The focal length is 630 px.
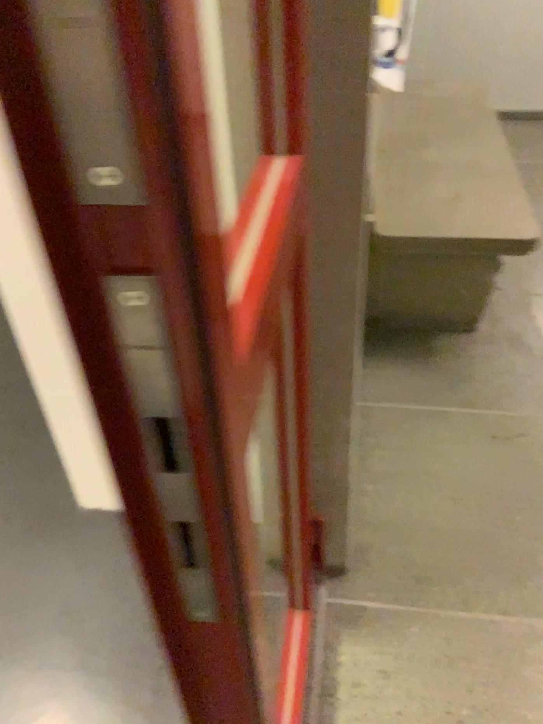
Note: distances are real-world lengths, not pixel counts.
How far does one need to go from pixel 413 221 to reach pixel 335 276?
1.07 metres

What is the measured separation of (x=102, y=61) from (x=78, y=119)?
0.08 feet

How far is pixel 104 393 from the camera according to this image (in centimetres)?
34

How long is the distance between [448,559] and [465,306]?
100 cm

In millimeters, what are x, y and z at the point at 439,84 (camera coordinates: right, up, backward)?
(858, 1412, -3164)

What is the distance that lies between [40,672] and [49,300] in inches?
32.0

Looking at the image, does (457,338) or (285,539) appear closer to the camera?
(285,539)

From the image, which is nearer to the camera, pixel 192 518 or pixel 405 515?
pixel 192 518

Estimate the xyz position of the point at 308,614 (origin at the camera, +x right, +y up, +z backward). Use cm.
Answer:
(8, -57, -142)

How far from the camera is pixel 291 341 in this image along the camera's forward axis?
1046 mm

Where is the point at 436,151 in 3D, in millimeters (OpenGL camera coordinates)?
(651, 827, -2449)

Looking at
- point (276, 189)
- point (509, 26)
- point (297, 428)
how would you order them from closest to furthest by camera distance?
point (276, 189) → point (297, 428) → point (509, 26)

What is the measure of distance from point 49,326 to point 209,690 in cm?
92

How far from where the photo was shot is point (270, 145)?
28.6 inches

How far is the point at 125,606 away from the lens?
58.7 inches

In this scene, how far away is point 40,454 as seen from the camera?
6.22ft

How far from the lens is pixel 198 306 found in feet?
1.10

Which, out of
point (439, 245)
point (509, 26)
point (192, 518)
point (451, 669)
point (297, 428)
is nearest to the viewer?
point (192, 518)

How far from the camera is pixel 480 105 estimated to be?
2.87m

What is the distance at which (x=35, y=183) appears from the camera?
0.32 metres

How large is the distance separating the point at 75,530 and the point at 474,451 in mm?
1138

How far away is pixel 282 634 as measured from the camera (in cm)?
130

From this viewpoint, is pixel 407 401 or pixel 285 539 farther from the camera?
pixel 407 401
